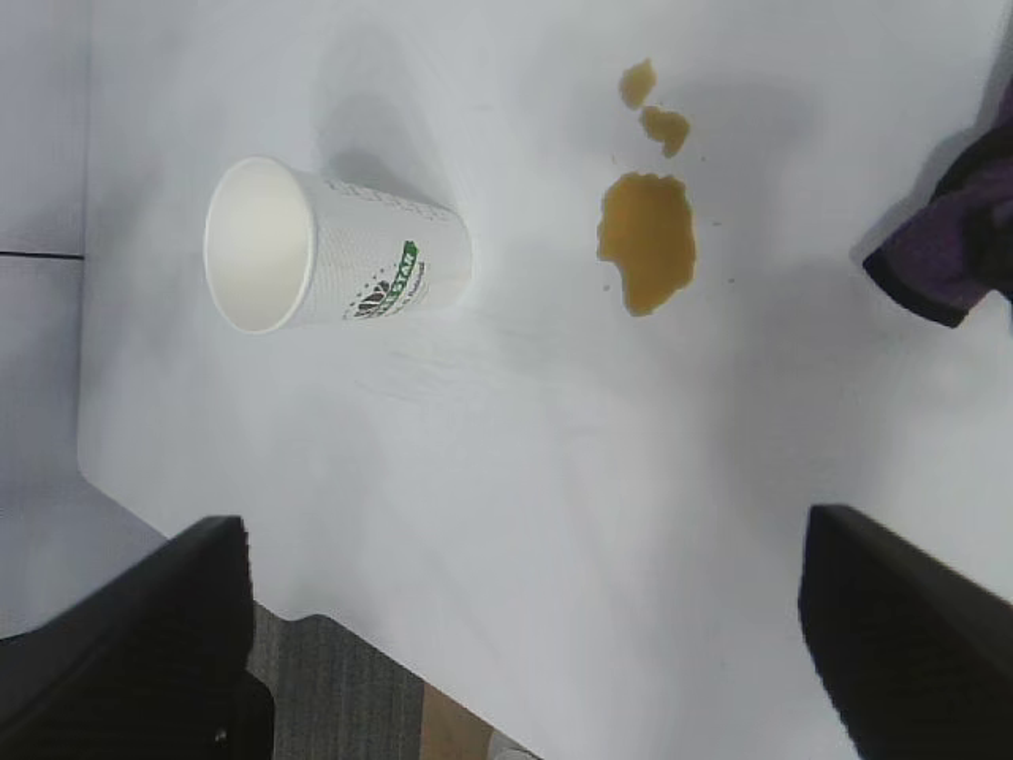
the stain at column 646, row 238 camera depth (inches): 14
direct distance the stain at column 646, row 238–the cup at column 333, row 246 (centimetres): 14
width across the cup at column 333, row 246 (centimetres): 7
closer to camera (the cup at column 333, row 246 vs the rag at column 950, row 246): rag
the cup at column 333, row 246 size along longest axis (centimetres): 13
